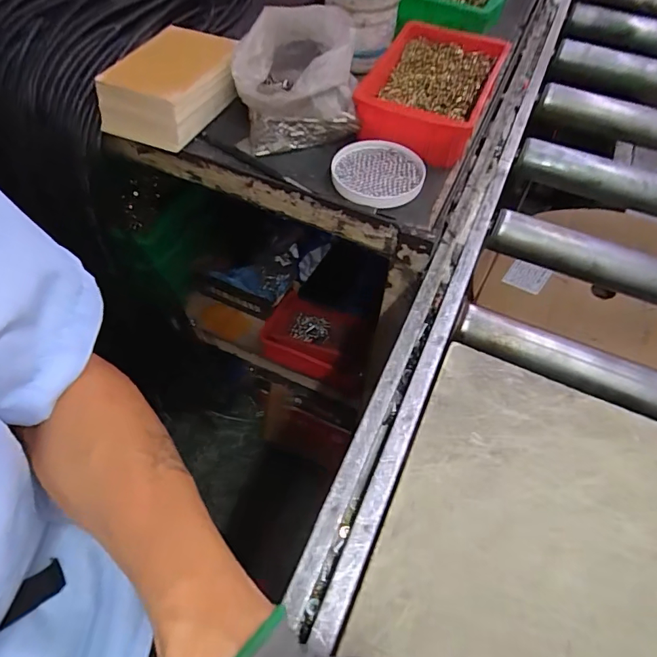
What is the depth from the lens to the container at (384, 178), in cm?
48.5
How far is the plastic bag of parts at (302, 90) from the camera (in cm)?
50.5
